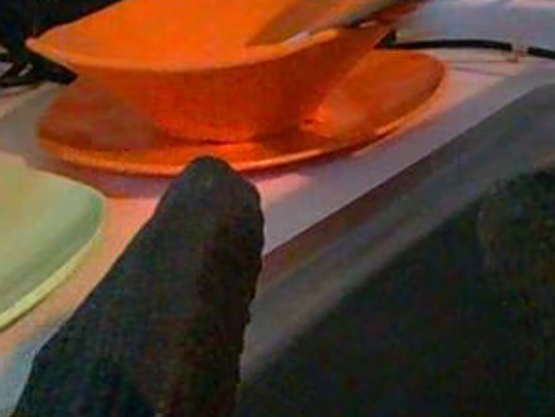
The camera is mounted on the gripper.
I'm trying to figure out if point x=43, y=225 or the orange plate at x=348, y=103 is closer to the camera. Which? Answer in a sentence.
Between point x=43, y=225 and the orange plate at x=348, y=103, the one more in the foreground is point x=43, y=225.
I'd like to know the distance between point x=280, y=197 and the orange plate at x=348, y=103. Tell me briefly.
Straight-line distance, point x=280, y=197 to the orange plate at x=348, y=103: 8.8 cm.
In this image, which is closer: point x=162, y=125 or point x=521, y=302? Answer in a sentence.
Of the two, point x=162, y=125 and point x=521, y=302, the one nearest the camera is point x=521, y=302.
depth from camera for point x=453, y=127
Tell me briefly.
Point x=453, y=127 has a depth from the camera of 36.6 cm.
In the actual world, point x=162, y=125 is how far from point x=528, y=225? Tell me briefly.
The distance separating point x=162, y=125 and point x=528, y=225 is roughly 29.0 cm.
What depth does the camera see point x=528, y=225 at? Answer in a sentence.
From the viewpoint of this photo, point x=528, y=225 is 8.7 cm away.
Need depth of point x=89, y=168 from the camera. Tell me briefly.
The image puts point x=89, y=168 at a depth of 36.1 cm.
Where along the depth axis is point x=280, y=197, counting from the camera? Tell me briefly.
Point x=280, y=197 sits 31.6 cm from the camera.
